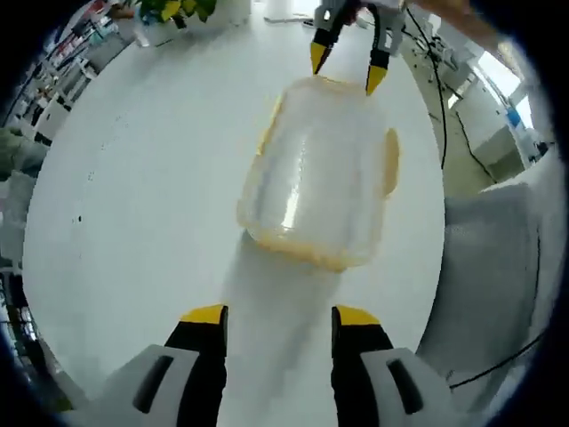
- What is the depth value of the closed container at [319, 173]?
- 21.4 cm
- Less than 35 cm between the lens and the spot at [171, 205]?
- yes
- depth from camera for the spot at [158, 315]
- 17.0 cm
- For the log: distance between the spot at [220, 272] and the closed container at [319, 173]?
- 15.8 cm
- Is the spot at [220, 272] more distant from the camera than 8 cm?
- yes
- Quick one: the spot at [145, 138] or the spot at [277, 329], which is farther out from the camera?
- the spot at [145, 138]
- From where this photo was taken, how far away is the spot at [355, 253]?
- 19.7 cm
